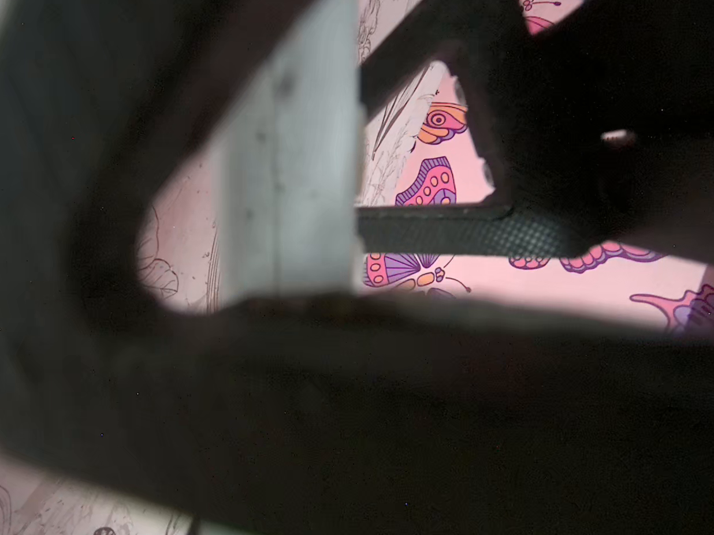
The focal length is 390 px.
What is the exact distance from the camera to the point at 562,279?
0.573 m

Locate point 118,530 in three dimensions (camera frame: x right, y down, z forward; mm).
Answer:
(-175, 182, 265)

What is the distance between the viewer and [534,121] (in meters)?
0.095

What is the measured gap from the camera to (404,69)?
92mm

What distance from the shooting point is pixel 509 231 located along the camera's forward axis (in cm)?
10.0

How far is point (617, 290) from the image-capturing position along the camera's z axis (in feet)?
1.836

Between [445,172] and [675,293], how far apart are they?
0.974 feet

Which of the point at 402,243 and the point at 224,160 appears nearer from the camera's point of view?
the point at 224,160

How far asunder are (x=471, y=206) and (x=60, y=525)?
28.4cm

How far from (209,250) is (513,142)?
21.1cm

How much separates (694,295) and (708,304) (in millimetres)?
14

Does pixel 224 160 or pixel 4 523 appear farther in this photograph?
pixel 4 523

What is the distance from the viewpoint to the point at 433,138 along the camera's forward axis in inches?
25.48

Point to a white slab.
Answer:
(287, 164)

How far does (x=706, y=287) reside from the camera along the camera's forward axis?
0.544m

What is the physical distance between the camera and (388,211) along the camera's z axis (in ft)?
0.330

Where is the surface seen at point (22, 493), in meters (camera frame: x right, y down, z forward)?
(-0.176, 0.113, 0.179)
